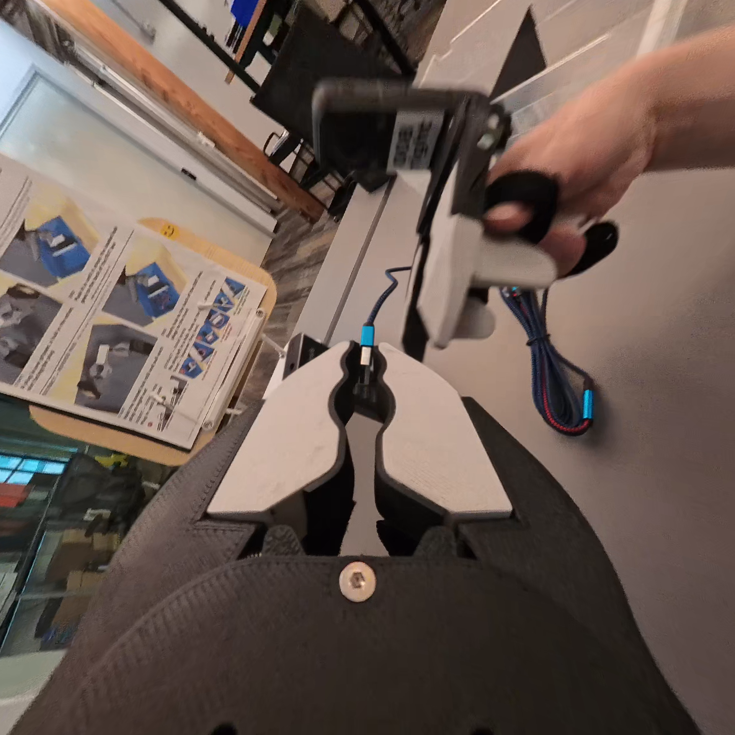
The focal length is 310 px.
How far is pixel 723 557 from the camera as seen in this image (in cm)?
17.5

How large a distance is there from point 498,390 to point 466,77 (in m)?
0.53

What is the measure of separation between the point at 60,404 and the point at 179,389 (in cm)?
14.1

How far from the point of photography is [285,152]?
2164 millimetres

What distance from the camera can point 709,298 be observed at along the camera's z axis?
222mm

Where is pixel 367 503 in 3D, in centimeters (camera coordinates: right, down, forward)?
(0.0, 16.4, 37.1)

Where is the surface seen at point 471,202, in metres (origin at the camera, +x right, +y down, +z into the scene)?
(0.045, -0.072, 0.134)

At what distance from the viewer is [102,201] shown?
10.223 feet

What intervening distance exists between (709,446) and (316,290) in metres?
0.67

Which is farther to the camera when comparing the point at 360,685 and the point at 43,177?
the point at 43,177

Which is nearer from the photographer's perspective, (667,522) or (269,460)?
(269,460)

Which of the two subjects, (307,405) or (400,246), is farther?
(400,246)

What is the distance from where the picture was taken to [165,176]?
134.85 inches

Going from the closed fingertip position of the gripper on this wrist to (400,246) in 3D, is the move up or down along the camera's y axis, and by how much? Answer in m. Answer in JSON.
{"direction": "up", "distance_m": 0.204}

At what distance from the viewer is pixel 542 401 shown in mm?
260

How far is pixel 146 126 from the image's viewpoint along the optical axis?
3.25 metres

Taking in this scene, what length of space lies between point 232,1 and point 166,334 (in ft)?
7.80

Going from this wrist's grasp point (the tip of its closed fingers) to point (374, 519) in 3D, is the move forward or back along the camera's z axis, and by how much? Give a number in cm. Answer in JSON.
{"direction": "forward", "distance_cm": 21.2}

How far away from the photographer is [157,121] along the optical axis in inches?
144.02

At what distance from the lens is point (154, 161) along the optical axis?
3.35 m

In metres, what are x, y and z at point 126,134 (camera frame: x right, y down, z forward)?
(-2.458, -2.380, 3.151)

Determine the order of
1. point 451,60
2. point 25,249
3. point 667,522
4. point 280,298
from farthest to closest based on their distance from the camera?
point 280,298
point 451,60
point 25,249
point 667,522

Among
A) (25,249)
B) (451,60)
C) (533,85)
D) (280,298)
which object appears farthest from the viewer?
(280,298)

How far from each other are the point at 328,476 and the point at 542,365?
0.27m

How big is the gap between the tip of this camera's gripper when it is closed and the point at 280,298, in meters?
3.15

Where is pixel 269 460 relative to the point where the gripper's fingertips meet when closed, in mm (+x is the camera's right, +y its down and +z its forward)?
(-23, 32, -69)
